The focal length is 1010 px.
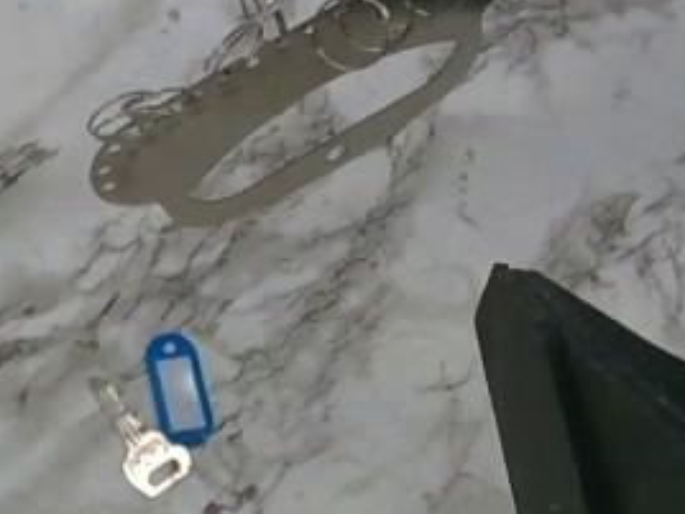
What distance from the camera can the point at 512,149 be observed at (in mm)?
533

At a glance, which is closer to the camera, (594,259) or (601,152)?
(594,259)

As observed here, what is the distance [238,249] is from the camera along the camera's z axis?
0.45m

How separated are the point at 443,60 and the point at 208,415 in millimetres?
239

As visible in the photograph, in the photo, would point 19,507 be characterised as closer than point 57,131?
Yes

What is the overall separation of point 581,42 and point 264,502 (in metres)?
0.34

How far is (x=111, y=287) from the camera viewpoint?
1.374 ft

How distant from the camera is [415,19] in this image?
0.29 meters

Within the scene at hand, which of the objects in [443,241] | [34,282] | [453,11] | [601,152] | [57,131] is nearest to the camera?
[453,11]

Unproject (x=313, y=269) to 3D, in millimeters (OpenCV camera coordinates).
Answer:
(-14, 5, 457)

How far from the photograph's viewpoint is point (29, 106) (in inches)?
17.39

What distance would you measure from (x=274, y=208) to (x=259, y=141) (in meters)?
0.04

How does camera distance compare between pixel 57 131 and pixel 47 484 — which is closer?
pixel 47 484

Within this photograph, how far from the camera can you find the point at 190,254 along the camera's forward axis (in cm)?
43.8

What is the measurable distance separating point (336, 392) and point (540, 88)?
22.7 cm

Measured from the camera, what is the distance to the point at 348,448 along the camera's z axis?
0.43 metres

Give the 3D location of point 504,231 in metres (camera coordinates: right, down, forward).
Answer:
(0.080, -0.013, 0.506)

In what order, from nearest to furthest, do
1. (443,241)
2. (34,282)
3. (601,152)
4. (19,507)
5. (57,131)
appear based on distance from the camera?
(19,507) → (34,282) → (57,131) → (443,241) → (601,152)

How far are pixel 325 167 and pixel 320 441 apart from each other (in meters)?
0.13

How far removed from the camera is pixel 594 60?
1.929 feet

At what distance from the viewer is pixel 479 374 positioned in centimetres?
46.4

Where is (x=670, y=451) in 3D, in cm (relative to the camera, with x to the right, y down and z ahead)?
(2.8, 1.6, 8.9)

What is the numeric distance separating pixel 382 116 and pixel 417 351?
122mm
